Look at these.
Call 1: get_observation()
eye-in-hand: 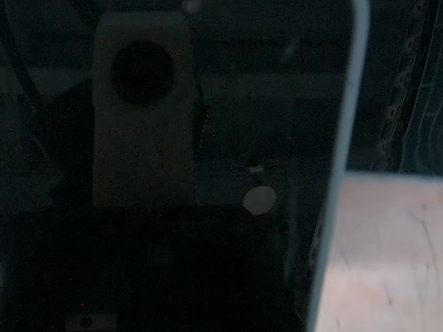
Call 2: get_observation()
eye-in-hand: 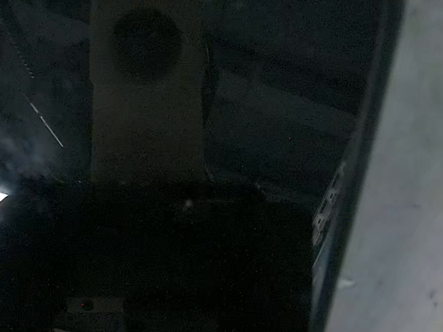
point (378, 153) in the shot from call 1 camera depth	12.6 cm
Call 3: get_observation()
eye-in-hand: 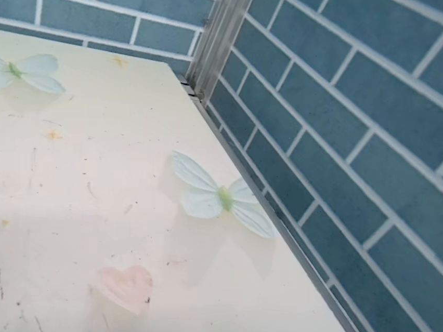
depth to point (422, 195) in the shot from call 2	8.9 cm
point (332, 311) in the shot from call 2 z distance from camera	9.3 cm
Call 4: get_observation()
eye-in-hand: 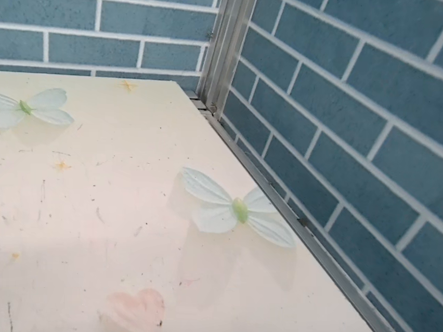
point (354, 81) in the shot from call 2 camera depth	7.7 cm
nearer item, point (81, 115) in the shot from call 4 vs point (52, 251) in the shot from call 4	point (52, 251) in the shot from call 4
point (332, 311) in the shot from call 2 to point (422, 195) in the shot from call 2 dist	3.2 cm
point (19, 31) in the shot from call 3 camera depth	39.4 cm
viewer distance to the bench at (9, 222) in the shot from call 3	20.1 cm
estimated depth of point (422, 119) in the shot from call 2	8.4 cm
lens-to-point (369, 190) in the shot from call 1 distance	13.4 cm
